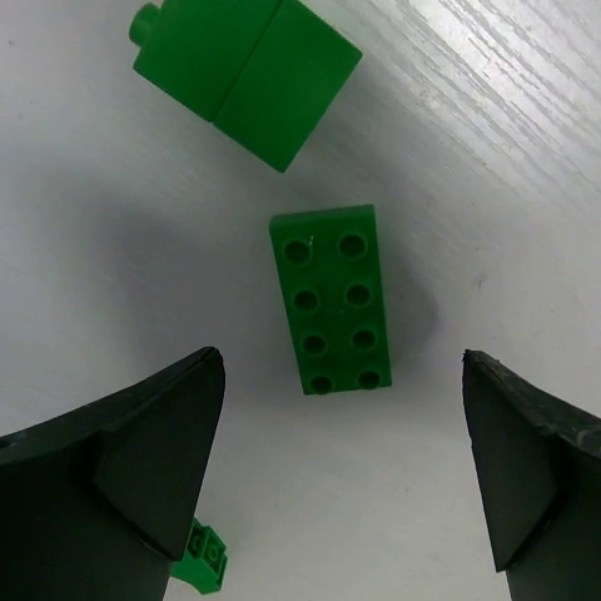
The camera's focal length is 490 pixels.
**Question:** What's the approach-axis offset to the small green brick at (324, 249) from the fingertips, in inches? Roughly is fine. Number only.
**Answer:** 1

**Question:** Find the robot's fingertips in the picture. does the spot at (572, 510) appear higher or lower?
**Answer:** lower

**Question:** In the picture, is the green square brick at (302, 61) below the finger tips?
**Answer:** no

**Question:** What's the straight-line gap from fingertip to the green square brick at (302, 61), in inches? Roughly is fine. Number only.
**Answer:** 3

